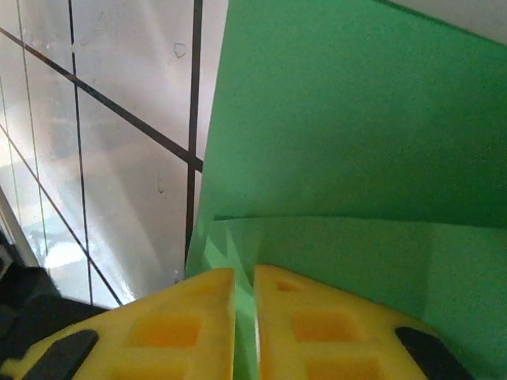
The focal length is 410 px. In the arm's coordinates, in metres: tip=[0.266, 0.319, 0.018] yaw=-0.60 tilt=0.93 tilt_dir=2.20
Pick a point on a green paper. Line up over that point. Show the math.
Green paper: pixel (488, 287)
Where the gripper would land: (268, 276)
Error right in the image ≈ 0.047 m
Error up in the image ≈ 0.020 m (measured in the arm's xy plane; from this camera angle, the point appears below the landing spot)
Image right, in the arm's axes = (cos(yaw), sin(yaw)) = (cos(-0.60), sin(-0.60)) = (0.825, -0.565)
Image up, in the arm's axes = (-sin(yaw), cos(yaw)) = (0.565, 0.825)
Move = error right · image right + error up · image up = 0.047 · (0.825, -0.565) + 0.020 · (0.565, 0.825) = (0.050, -0.010) m
New position = tip + move = (0.266, 0.319) + (0.050, -0.010) = (0.316, 0.309) m
Distance to move = √(0.050² + (-0.010)²) = 0.051 m
Lined up before moving (within 0.02 m)? 0.051 ≥ 0.02, so no
